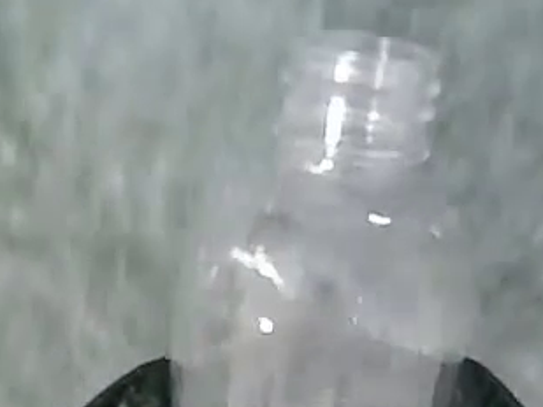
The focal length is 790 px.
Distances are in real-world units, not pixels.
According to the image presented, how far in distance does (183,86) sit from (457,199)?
0.046 meters

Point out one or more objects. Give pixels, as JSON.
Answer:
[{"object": "uncapped bottle", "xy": [343, 278]}]

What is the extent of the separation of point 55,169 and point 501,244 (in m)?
0.074

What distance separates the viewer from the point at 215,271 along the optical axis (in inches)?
5.25

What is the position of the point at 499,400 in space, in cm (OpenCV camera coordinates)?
(3.5, 3.0, 11.7)

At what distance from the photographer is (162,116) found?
12.7cm

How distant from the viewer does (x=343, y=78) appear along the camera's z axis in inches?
4.66

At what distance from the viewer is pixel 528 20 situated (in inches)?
4.38

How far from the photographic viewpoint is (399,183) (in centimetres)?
11.7

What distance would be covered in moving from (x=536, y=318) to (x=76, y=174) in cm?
8.0

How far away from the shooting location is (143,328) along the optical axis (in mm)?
144

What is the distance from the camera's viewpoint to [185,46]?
4.80 inches

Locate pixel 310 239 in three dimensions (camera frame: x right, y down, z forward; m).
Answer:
(0.006, 0.006, 0.122)

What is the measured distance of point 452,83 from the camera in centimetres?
11.7
